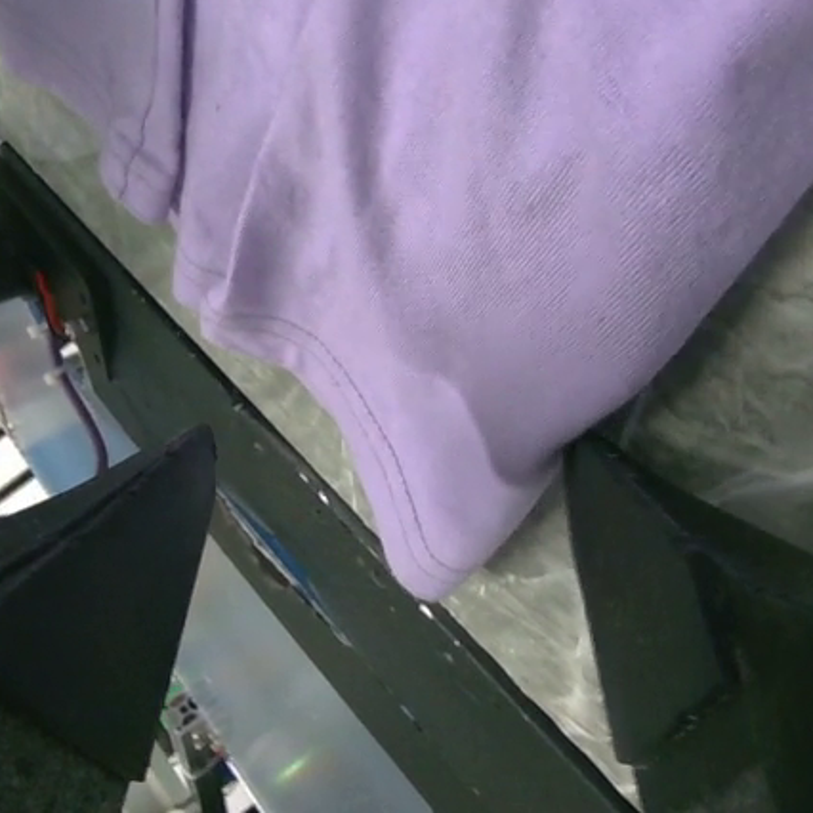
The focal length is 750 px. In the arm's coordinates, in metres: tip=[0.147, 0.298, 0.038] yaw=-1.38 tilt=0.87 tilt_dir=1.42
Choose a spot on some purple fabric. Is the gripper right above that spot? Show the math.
Purple fabric: pixel (464, 145)
Where the gripper would land: (454, 405)
Offset right in the picture ≈ 0.002 m
Offset up in the picture ≈ 0.057 m
Picture right, in the arm's axes = (cos(yaw), sin(yaw)) = (cos(-1.38), sin(-1.38)) = (0.190, -0.982)
Picture up, in the arm's axes = (-sin(yaw), cos(yaw)) = (0.982, 0.190)
Move = offset right · picture right + offset up · picture up = 0.002 · (0.190, -0.982) + 0.057 · (0.982, 0.190) = (0.056, 0.009) m
New position = tip + move = (0.147, 0.298) + (0.056, 0.009) = (0.203, 0.307) m
Length of the move = √(0.056² + 0.009²) = 0.057 m
Lined up (within 0.02 m)? 0.057 ≥ 0.02, so no
